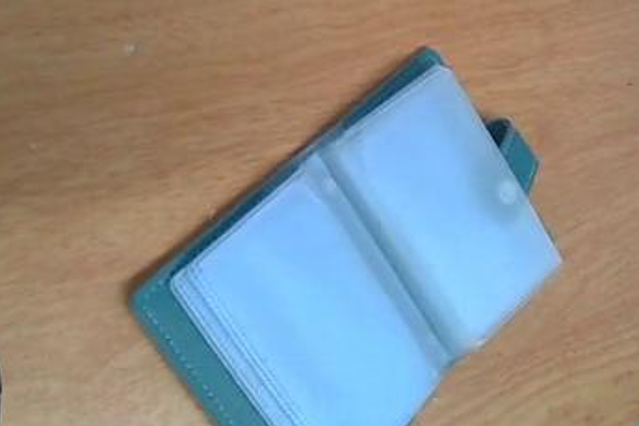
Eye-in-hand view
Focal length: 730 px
Q1. Fingertips to the card holder at pixel column 357, row 285: how far? Give it in inches.
A1. About 6.4 inches.

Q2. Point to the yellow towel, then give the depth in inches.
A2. I can't answer that: there isn't a yellow towel in the photo.

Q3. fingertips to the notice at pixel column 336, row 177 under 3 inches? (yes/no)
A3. I can't find the notice in this picture.

